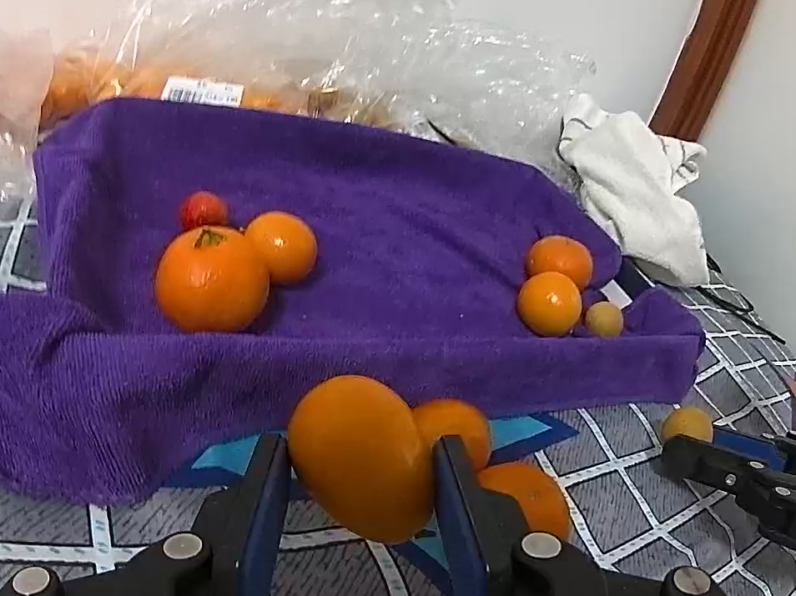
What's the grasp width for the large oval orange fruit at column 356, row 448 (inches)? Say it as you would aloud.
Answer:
One inch.
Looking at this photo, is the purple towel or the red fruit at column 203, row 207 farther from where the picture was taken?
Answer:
The red fruit.
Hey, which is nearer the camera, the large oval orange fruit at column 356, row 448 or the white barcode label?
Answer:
The large oval orange fruit.
